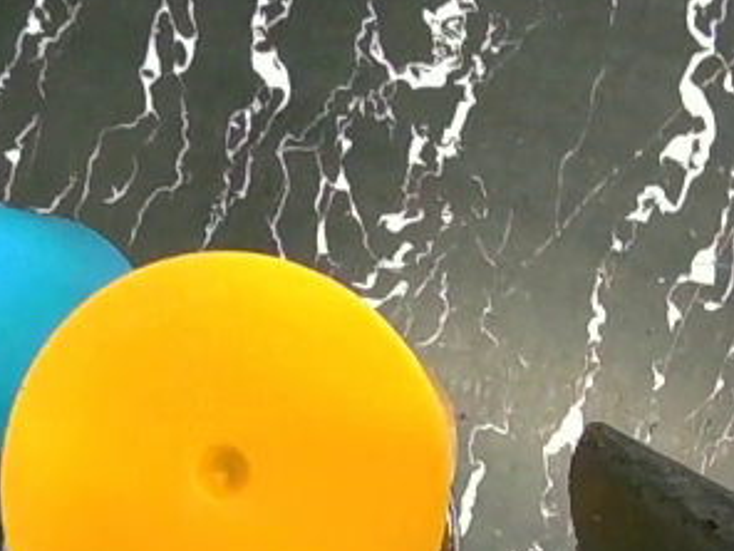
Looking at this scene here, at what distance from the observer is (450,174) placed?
20.00 inches

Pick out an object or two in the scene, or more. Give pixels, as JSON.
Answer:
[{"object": "orange wine glass", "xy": [226, 470]}]

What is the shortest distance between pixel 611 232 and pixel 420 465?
37.7cm

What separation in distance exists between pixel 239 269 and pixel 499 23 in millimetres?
390

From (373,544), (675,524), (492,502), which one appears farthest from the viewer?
(492,502)

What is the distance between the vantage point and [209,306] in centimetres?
16.1

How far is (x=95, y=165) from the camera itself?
0.498 meters

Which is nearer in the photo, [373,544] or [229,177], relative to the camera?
[373,544]

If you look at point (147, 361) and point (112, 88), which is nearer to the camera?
point (147, 361)

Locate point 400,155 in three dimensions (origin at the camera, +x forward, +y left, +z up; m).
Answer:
(0.508, -0.017, 0.062)

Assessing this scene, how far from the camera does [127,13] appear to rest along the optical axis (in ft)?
1.667

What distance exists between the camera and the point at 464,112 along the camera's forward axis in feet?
1.680

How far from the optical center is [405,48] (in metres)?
0.514

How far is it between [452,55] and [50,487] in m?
0.400

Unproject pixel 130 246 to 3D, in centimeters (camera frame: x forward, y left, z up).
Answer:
(49.4, 12.2, 1.5)

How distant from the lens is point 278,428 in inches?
6.23

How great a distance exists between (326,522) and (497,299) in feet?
1.167

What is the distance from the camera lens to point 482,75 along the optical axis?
51.5 cm
